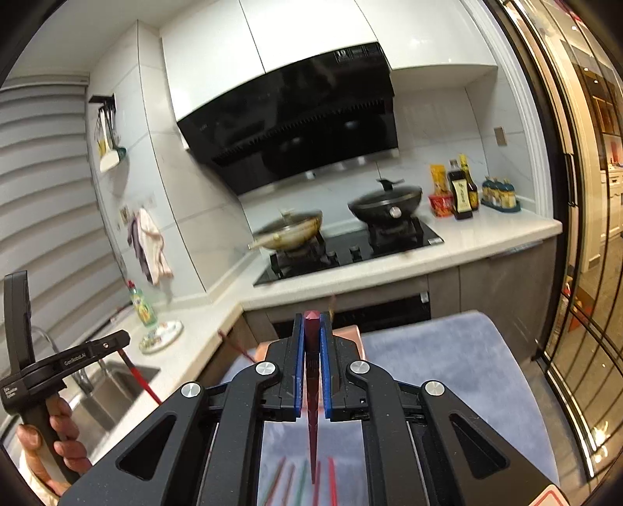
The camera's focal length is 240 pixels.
1. Determine the distance from the surface at [386, 231] to the surface at [278, 356]. (Unit: millimetres)
About 964 millimetres.
2. Looking at this photo, what's the depth of the surface at [278, 356] in millimetres?
About 85 millimetres.
3. Now determine: the surface at [386, 231] or the surface at [290, 380], which is farther from the camera?
The surface at [386, 231].
